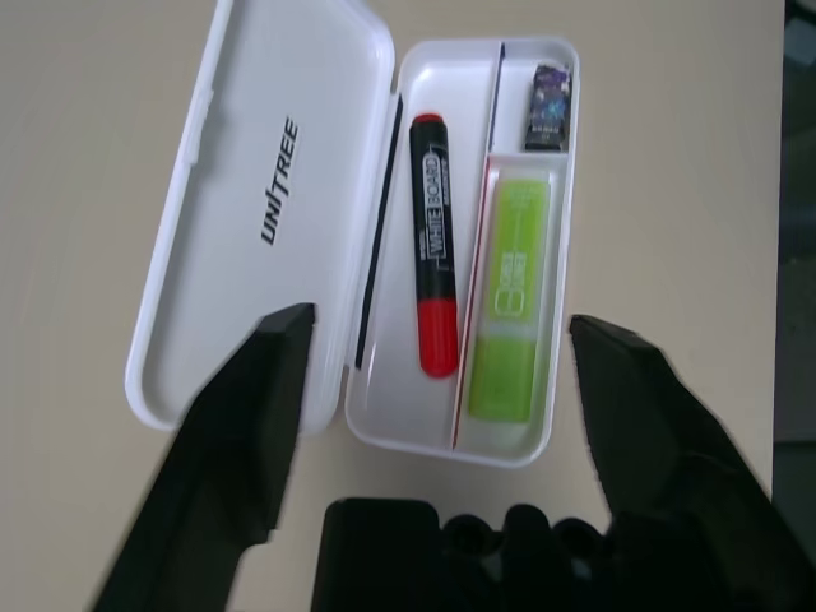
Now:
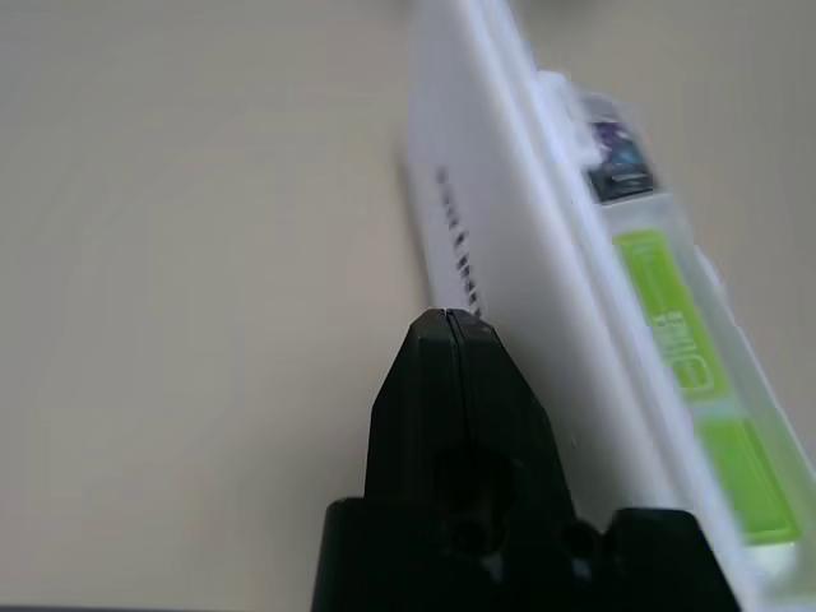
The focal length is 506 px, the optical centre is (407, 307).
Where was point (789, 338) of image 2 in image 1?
[701, 223]
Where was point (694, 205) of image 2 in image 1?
[637, 111]
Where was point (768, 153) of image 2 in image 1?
[706, 56]
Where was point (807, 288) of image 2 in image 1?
[721, 181]
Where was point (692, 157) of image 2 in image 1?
[641, 64]
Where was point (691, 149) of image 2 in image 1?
[640, 56]
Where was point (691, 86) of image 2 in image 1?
out of view
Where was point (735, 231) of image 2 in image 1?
[669, 133]
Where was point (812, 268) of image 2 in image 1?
[728, 163]
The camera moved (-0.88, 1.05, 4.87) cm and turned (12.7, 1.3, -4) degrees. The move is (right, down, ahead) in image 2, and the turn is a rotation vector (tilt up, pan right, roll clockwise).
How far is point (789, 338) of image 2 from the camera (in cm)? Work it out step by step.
In image 1: (701, 223)
Lens distortion: small
Without the rotation = (701, 223) rotated by (-12.7, -1.3, 4) degrees = (685, 356)
Parallax in x = 685 - 789 = -104 px
Pixels from centre = 685 - 407 = 278 px
Depth = (focal length · move right - pixels from centre · move ahead) / parallax = (506 · (-0.88) - 278 · 4.87) / (-104) = (-445.28 - 1353.86) / (-104) = -1799.14 / (-104) = 17.3 cm
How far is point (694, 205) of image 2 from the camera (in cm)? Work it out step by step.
In image 1: (637, 111)
Lens distortion: small
Without the rotation = (637, 111) rotated by (-12.7, -1.3, 4) degrees = (620, 248)
Parallax in x = 620 - 694 = -74 px
Pixels from centre = 620 - 407 = 213 px
Depth = (focal length · move right - pixels from centre · move ahead) / parallax = (506 · (-0.88) - 213 · 4.87) / (-74) = (-445.28 - 1037.31) / (-74) = -1482.59 / (-74) = 20.0 cm
